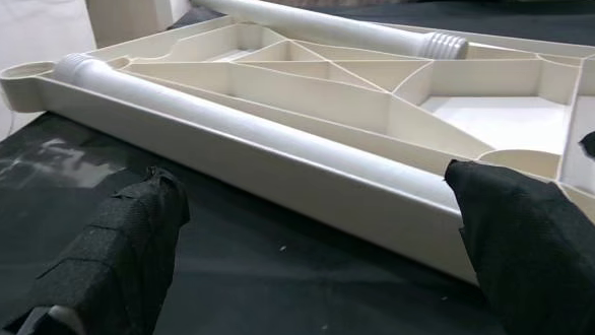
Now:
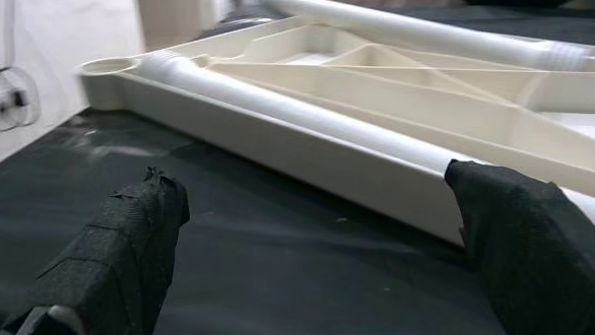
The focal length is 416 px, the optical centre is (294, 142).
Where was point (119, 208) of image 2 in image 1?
on the gripper
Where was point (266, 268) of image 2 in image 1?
[186, 312]
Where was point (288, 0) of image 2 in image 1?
[230, 5]
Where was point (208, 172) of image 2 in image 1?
hidden
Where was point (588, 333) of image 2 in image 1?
on the gripper
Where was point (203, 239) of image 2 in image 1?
hidden
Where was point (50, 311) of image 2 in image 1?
on the gripper
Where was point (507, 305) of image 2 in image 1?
on the gripper
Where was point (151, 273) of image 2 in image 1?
on the gripper
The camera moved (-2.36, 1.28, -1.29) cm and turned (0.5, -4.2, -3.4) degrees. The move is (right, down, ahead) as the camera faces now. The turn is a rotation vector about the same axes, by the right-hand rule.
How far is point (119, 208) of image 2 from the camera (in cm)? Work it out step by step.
In image 1: it moves with the camera, so can't triangulate
Estimated depth ≈ 7.8 cm
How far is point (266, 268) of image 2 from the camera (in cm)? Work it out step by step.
In image 1: (186, 312)
Lens distortion: small
Without the rotation = (186, 312) rotated by (-0.5, 4.2, 3.4) degrees = (208, 308)
Disparity in x = 208 − 266 = -58 px
Pixels from centre = 208 − 294 = -86 px
Depth = (focal length × move right − pixels from centre × move ahead) / disparity = (416 × (-2.36) − (-86) × (-1.29)) / (-58) = (-981.76 − 110.94) / (-58) = -1092.7 / (-58) = 18.8 cm
